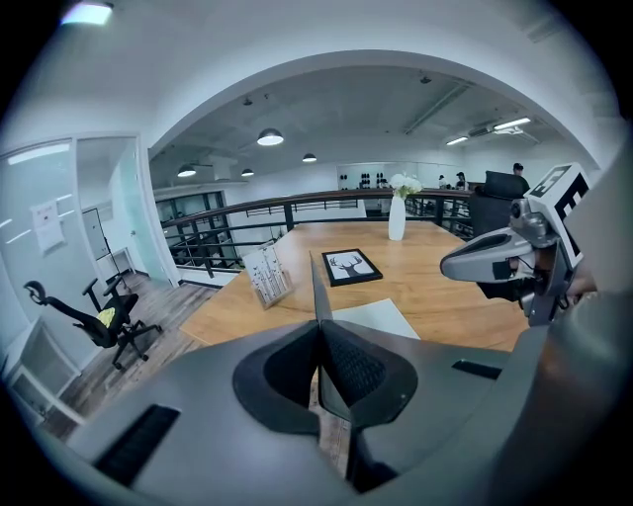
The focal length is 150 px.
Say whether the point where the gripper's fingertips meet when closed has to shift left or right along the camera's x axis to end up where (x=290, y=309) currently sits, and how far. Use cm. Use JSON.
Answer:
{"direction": "left", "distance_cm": 7.2}

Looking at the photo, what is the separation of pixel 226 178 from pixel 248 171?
125.0cm

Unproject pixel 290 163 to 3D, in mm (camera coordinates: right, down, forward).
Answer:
(-1110, -3556, 5585)

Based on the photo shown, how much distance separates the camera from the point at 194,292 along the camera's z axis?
173.6 centimetres

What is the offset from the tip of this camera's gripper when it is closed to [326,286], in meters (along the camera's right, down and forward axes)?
(0.018, 0.047, 0.297)

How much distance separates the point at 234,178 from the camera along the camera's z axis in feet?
17.388

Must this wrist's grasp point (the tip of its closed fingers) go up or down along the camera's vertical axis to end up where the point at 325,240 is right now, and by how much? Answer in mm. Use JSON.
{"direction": "up", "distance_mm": 101}

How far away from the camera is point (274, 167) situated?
569.2 cm

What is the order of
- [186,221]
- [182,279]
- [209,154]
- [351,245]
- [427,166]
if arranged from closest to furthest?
1. [351,245]
2. [186,221]
3. [182,279]
4. [209,154]
5. [427,166]

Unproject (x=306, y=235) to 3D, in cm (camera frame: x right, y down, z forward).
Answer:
(-6.5, -8.3, 85.3)

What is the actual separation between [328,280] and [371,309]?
0.161 metres

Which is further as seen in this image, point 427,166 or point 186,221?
point 427,166

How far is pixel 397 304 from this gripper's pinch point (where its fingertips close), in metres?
0.278

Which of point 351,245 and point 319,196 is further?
point 319,196

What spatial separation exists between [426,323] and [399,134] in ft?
21.638

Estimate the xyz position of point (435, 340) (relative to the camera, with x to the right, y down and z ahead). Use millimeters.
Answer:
(219, 168, 209)

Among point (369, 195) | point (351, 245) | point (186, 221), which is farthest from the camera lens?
point (186, 221)

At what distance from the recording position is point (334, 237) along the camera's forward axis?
779 mm

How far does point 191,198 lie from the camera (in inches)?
171.54

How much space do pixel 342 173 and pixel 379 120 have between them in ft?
8.356

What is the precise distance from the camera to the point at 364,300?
34.0cm

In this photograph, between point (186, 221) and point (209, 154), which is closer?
point (186, 221)

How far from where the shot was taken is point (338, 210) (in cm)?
635.9

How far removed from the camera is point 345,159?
17.608 ft

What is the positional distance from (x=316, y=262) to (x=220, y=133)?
4.902 metres

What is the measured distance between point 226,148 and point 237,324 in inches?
233.34

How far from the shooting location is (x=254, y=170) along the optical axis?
18.922 feet
